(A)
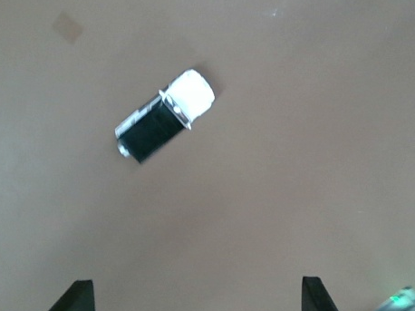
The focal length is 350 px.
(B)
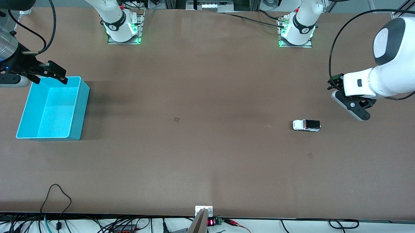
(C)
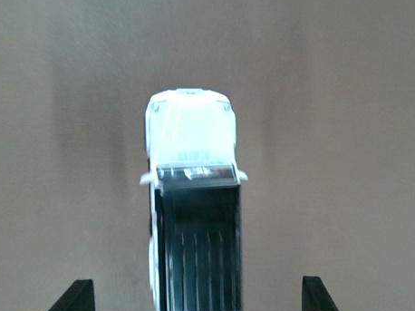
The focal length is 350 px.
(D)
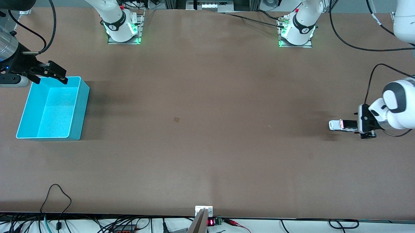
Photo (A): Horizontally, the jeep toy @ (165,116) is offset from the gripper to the left.
